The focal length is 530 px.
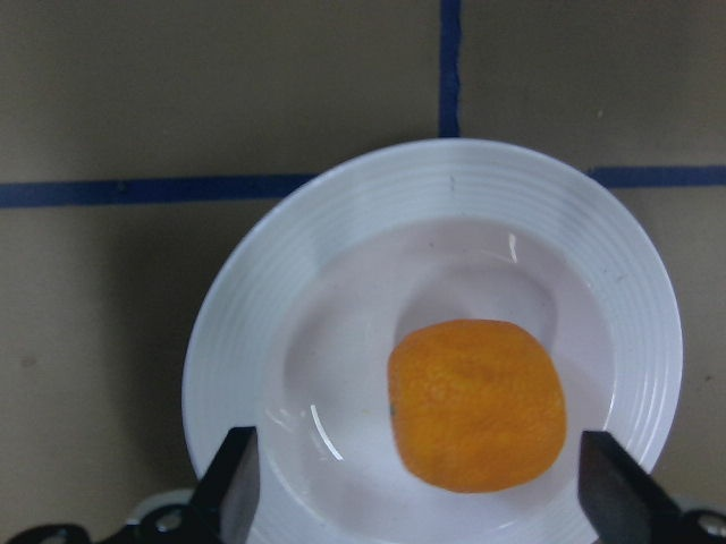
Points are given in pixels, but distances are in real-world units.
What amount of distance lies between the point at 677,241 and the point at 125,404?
27.8 cm

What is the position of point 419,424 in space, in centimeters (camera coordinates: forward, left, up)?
(20.0, -2.0, -5.7)

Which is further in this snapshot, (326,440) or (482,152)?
(326,440)

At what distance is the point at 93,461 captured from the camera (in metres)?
0.248

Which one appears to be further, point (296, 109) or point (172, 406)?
point (172, 406)

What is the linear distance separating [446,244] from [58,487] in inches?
8.47

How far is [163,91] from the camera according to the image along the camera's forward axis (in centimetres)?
21.0

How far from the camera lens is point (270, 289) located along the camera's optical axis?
0.676 ft

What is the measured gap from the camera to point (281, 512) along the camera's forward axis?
0.773ft

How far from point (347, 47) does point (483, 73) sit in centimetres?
5.9

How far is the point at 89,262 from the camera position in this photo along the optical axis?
0.733 ft

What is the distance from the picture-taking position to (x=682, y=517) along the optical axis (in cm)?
11.0

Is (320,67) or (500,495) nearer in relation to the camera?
(320,67)

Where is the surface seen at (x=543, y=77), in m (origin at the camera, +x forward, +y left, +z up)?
(0.230, -0.078, 0.086)

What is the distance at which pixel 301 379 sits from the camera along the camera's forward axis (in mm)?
235

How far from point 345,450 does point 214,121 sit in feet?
0.524

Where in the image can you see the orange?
(477, 405)

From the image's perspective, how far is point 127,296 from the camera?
9.05 inches
